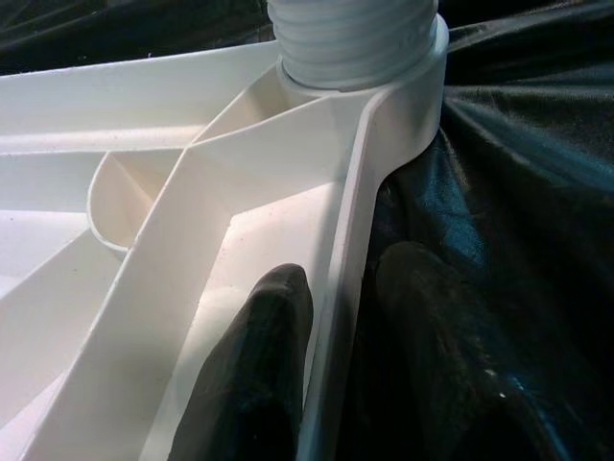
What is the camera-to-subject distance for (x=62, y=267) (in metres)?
0.136

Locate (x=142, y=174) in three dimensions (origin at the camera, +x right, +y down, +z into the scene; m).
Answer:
(-0.069, -0.023, 0.158)

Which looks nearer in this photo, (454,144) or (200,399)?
(200,399)

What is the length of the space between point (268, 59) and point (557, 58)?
0.119m

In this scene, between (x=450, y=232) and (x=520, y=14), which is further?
(x=520, y=14)

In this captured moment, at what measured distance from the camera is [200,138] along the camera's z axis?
149mm

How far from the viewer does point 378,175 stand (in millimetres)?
134

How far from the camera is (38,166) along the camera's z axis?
173 millimetres

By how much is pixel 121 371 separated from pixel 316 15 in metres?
0.115

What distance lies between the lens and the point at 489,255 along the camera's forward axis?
11.7 centimetres

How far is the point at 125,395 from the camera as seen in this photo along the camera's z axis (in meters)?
0.110

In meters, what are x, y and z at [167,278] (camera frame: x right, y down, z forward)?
(-0.048, 0.016, 0.130)

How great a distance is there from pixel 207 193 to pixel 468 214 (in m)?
0.095

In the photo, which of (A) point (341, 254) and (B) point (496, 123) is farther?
(B) point (496, 123)

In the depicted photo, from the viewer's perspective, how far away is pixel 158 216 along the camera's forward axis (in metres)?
0.129

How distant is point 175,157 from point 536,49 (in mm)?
154

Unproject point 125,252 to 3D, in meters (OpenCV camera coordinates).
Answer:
(-0.060, 0.007, 0.125)

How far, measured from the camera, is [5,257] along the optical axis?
0.186m

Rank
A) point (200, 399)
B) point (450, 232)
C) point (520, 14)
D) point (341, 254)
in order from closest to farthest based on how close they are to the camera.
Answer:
point (200, 399), point (341, 254), point (450, 232), point (520, 14)

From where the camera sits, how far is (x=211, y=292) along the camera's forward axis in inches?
5.67

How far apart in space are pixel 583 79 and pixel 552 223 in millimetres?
71

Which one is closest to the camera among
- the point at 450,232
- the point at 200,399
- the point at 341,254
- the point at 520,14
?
the point at 200,399

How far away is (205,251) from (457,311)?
0.106 m
